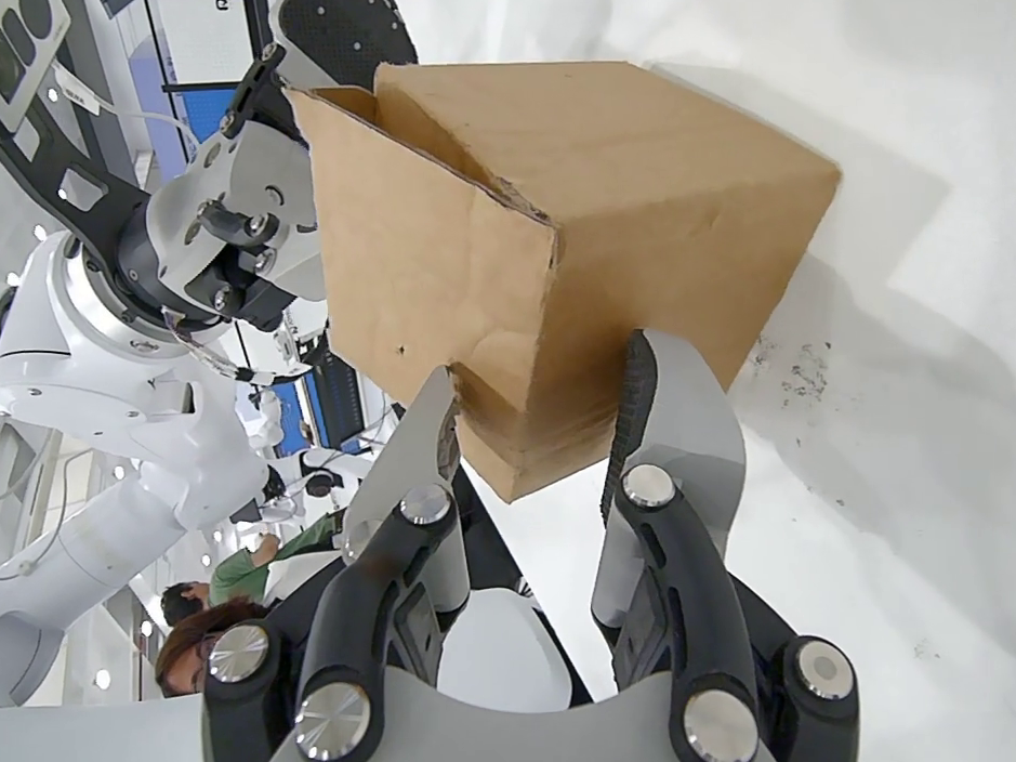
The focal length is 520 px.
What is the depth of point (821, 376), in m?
0.131
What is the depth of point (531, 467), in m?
0.126
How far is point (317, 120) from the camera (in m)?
0.112
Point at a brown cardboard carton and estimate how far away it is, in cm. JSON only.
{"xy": [509, 218], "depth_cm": 8.6}
